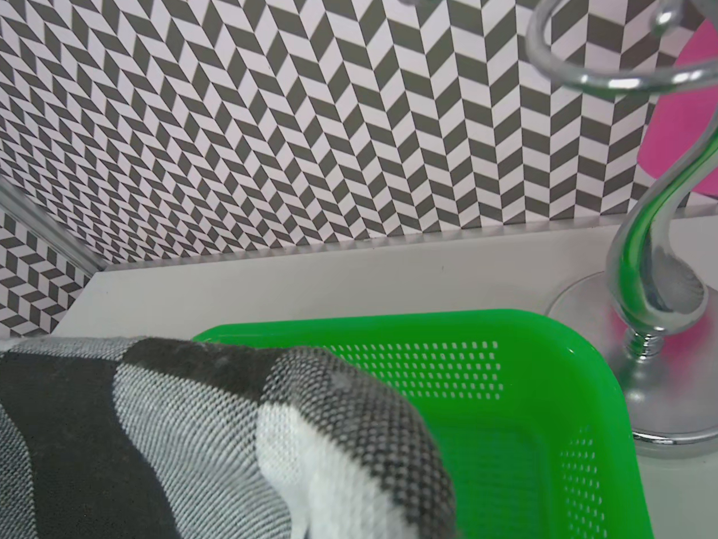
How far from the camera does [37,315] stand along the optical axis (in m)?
0.684

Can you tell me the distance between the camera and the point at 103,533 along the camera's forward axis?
16.6cm

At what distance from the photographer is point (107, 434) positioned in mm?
148

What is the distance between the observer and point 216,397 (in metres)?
0.105

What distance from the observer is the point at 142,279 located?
2.046 feet

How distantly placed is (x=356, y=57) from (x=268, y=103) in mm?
104

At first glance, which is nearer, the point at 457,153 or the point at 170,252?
the point at 457,153

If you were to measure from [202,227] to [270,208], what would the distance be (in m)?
0.135

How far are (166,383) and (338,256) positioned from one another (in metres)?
0.383

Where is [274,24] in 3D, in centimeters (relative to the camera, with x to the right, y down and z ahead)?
(-7.6, -20.2, 33.7)

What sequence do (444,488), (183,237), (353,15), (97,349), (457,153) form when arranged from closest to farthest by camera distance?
1. (444,488)
2. (97,349)
3. (353,15)
4. (457,153)
5. (183,237)

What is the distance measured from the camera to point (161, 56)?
37.3 cm

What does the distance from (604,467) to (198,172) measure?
48.5 centimetres

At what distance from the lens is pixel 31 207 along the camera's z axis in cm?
63.2

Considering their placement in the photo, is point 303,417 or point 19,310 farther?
point 19,310

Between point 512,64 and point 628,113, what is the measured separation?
0.106 m

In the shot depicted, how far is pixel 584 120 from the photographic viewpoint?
358 mm

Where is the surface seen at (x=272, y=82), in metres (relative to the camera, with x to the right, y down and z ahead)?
(-0.088, -0.173, 0.377)

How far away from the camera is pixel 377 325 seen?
303 mm

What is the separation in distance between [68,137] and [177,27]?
0.262 meters

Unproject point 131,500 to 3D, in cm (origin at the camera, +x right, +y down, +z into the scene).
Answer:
(-9.6, 9.1, 15.2)

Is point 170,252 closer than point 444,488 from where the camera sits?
No

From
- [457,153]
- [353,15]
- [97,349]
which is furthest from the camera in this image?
[457,153]
